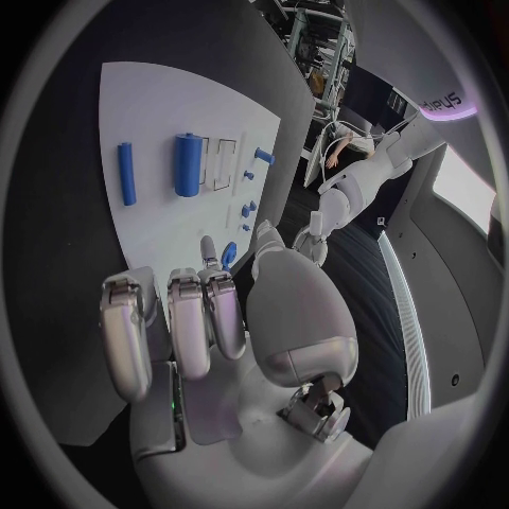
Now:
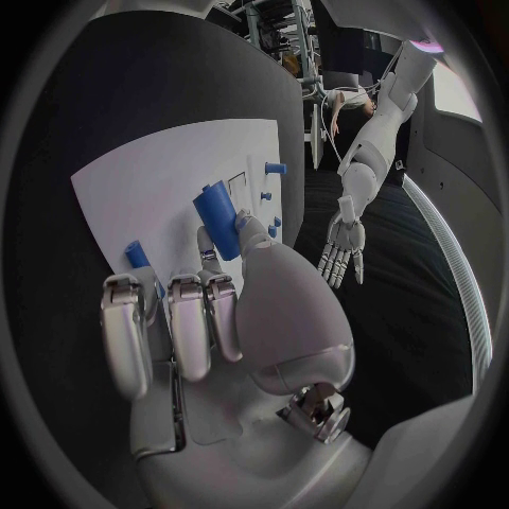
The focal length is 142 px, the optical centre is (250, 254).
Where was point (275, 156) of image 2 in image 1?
[268, 147]
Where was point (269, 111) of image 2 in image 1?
[277, 108]
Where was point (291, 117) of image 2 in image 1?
[295, 124]
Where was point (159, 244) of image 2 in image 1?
[146, 159]
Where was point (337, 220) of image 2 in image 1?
[306, 231]
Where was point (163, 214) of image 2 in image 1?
[158, 136]
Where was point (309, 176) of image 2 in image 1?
[296, 191]
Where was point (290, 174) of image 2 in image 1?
[277, 173]
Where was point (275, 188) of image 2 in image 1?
[259, 174]
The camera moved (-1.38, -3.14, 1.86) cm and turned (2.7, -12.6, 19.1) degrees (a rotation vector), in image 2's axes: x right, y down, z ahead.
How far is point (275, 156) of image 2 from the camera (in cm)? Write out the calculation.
In image 1: (268, 147)
Lens distortion: too large to triangulate
Estimated depth: about 31.5 cm
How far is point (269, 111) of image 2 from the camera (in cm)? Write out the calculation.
In image 1: (277, 108)
Lens distortion: too large to triangulate
Estimated depth: about 26.9 cm
